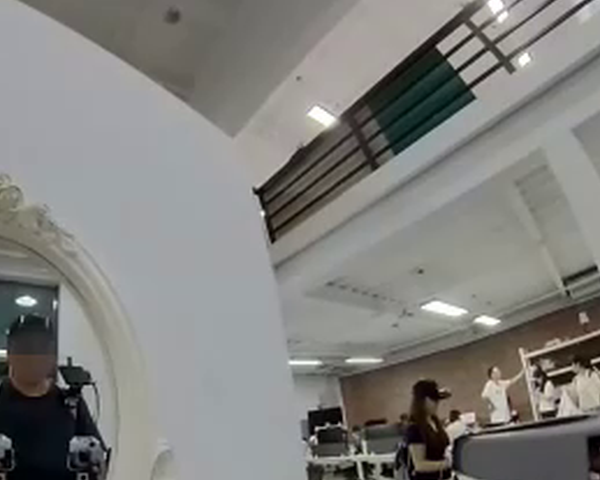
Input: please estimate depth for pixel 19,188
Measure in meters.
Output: Approx. 0.448 m.
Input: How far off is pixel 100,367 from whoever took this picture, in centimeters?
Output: Approx. 46.2 cm.
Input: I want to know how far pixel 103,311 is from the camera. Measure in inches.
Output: Approx. 19.2 in.
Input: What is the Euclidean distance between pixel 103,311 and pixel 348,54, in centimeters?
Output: Approx. 519.8 cm.
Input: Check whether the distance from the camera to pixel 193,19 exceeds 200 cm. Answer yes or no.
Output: Yes.
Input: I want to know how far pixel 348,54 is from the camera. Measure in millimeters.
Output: Approx. 4862 mm.
